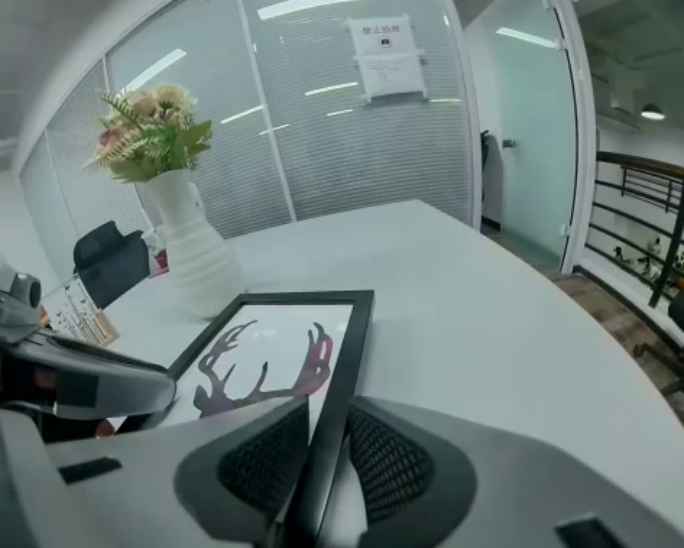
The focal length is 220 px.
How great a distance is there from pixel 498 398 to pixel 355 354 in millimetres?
102

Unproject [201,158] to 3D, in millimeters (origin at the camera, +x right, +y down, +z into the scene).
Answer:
(-838, -724, 1112)

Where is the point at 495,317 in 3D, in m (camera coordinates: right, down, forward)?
(0.146, 0.038, 0.182)

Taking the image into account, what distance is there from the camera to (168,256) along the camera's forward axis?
24.0 centimetres

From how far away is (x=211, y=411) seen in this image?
0.12 m

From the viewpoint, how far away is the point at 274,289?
0.32 m

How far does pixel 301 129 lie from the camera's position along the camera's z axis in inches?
42.29

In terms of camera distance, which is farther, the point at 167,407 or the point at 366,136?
the point at 366,136

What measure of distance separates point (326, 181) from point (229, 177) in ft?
1.91

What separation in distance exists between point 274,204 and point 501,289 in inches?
49.46

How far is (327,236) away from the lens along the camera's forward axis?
531 mm

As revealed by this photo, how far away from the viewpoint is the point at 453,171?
45.48 inches

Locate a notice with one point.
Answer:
(389, 58)

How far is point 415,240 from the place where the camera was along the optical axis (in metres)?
0.39

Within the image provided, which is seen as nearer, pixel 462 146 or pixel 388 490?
pixel 388 490

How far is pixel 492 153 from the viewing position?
203.8cm

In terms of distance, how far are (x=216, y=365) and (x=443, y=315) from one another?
204mm

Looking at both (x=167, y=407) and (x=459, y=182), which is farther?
(x=459, y=182)
